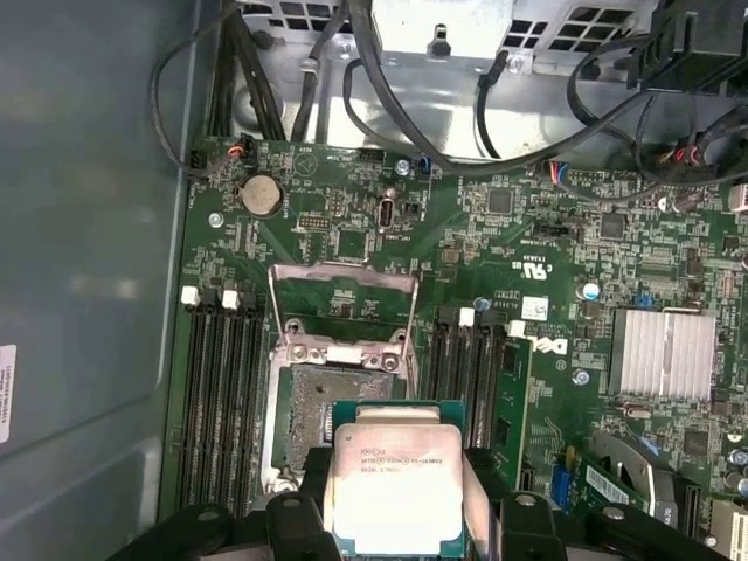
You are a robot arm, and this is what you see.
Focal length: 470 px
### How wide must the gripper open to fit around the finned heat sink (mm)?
48 mm.

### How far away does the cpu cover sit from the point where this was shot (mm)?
239 mm.

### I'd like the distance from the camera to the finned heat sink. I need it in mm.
224 mm.

